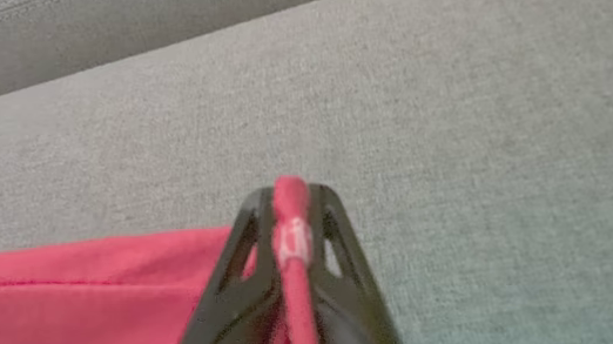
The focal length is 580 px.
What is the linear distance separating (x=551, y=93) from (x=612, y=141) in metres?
0.03

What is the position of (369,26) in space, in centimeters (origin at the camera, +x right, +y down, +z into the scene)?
(2.8, -6.4, 25.2)

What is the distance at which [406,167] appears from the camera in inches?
7.97

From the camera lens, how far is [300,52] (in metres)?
0.25

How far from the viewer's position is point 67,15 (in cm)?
40.9

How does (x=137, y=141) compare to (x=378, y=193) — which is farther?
(x=137, y=141)

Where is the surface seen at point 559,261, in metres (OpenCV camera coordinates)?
(0.072, 0.025, 0.174)

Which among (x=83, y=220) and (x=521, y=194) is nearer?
(x=521, y=194)

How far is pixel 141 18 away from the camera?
40.6 cm

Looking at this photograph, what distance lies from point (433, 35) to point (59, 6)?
0.29 m

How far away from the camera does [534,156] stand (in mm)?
192

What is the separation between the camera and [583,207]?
17.9 cm

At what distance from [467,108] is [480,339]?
0.261 feet

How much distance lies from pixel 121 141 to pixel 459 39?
0.486 ft

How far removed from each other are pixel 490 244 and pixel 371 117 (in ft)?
0.21

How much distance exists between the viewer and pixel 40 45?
1.376 feet

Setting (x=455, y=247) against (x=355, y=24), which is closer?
(x=455, y=247)

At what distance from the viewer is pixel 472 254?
0.18 metres

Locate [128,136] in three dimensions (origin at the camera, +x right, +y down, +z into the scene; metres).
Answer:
(-0.077, -0.015, 0.251)

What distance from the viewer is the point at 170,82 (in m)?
0.26

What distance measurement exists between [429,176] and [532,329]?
0.06 m
